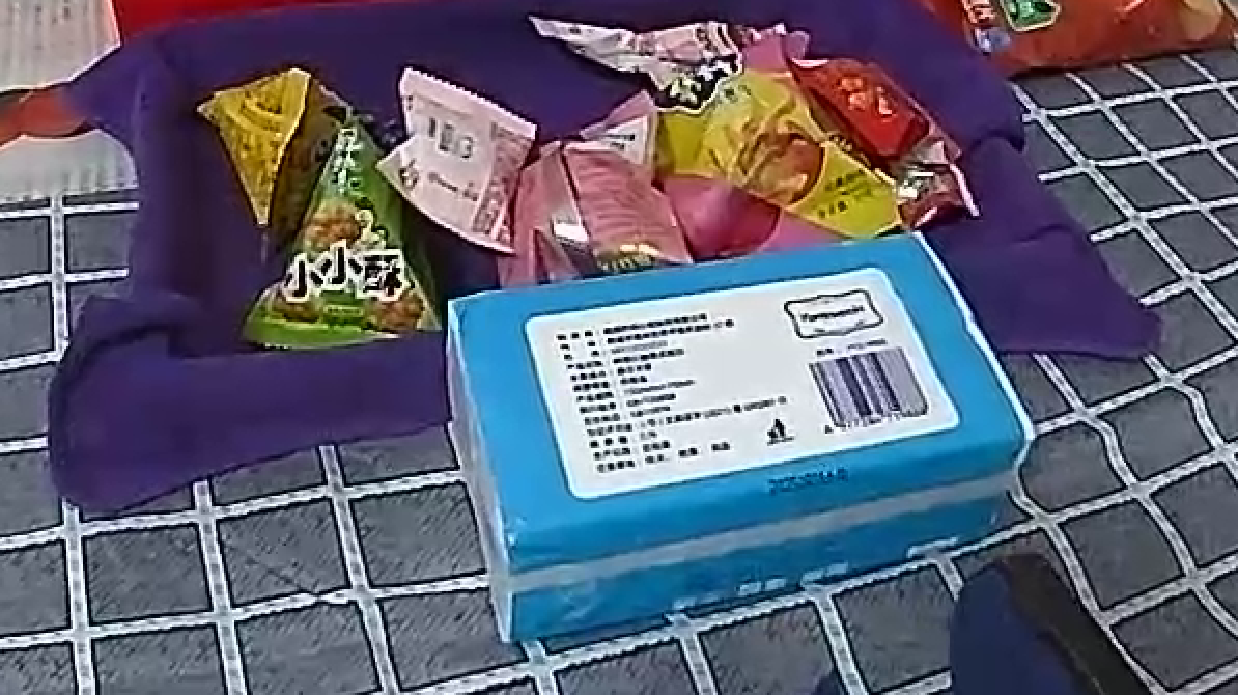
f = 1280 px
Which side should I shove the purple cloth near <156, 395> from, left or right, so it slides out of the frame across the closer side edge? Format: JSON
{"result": "right"}
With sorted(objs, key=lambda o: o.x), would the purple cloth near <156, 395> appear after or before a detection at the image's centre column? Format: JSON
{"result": "before"}
